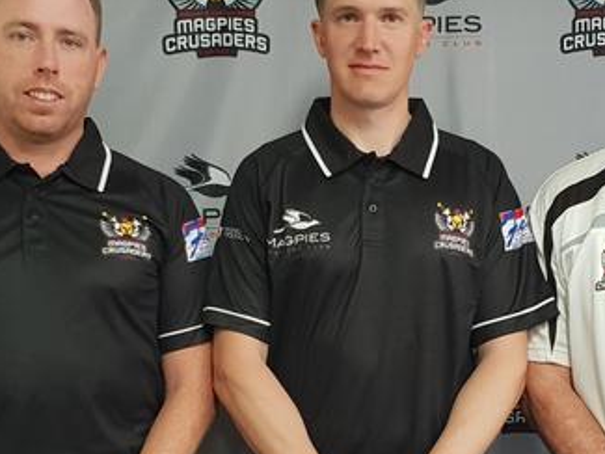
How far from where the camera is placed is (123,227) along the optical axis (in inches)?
71.6

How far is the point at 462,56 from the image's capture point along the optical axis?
234 cm

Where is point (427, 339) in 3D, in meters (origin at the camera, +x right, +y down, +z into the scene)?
(0.24, 0.21, 1.76)

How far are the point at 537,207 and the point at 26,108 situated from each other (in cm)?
103

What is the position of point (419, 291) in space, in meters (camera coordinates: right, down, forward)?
(0.22, 0.12, 1.76)

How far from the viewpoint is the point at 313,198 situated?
1.81 meters

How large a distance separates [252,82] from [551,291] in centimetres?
95

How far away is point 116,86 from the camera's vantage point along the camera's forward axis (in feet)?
7.78

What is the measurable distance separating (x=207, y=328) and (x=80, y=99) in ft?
1.64

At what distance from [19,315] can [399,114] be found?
0.81m

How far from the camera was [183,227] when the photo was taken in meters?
1.88

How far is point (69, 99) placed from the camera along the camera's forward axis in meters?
1.76

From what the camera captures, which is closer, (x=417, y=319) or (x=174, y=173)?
(x=417, y=319)

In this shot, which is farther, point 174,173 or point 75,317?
point 174,173

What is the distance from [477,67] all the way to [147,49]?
0.83 meters

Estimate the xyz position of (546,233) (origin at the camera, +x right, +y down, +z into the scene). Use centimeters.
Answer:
(50, 1, 188)

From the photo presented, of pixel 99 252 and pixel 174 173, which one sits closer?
pixel 99 252

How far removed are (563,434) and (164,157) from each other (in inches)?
46.9

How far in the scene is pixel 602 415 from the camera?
1.76 meters

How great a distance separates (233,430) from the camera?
2.31 metres

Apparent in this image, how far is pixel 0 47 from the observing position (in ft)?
5.73
